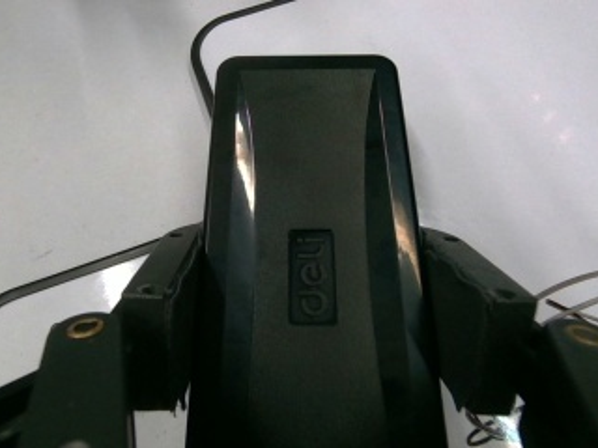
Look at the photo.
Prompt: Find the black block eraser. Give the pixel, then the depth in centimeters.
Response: (311, 234), 8 cm

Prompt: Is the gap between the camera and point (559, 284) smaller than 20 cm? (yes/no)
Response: Yes.

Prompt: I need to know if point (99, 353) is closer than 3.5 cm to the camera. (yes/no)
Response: No.

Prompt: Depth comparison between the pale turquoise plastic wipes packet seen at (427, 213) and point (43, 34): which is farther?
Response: I can't see the pale turquoise plastic wipes packet here.

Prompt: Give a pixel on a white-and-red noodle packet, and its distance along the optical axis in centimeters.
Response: This image doesn't seem to have a white-and-red noodle packet in it.

